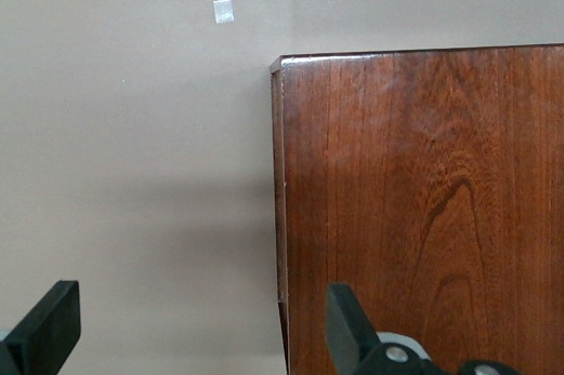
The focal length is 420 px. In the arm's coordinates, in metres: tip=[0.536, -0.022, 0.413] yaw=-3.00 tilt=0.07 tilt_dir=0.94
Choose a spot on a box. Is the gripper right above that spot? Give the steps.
Box: at (422, 216)
Where the gripper would land: (239, 137)
Offset right in the image ≈ 0.169 m
Offset up in the image ≈ -0.042 m
Image right, in the arm's axes = (cos(yaw), sin(yaw)) = (cos(-3.00), sin(-3.00)) = (-0.990, -0.141)
Image up, in the arm's axes = (-sin(yaw), cos(yaw)) = (0.141, -0.990)
Move = offset right × image right + offset up × image up = 0.169 × (-0.990, -0.141) + (-0.042) × (0.141, -0.990) = (-0.173, 0.018) m
Goal = tip + move = (0.536, -0.022) + (-0.173, 0.018) = (0.363, -0.004) m
Distance to move = √((-0.173)² + 0.018²) = 0.174 m
Lined up (within 0.02 m)? 0.174 ≥ 0.02, so no
